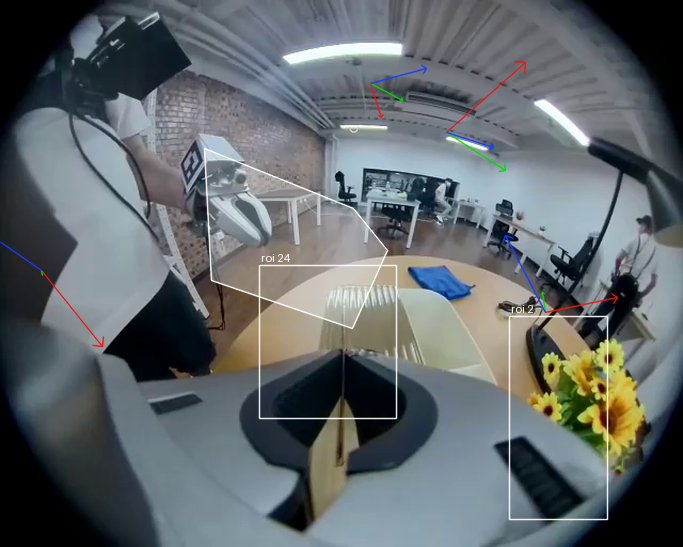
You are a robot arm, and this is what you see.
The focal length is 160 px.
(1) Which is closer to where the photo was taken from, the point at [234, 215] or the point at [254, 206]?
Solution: point at [234, 215]
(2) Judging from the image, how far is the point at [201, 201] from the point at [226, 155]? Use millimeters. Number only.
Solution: 92
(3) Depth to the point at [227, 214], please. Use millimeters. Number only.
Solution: 211
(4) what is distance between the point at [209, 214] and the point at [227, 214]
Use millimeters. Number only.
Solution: 39
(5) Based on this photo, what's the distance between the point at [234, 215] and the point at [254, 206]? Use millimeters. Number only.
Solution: 46
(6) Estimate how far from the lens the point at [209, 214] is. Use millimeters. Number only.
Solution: 211
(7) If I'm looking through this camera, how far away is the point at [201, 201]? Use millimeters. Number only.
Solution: 195
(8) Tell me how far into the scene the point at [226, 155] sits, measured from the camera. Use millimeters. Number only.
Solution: 203
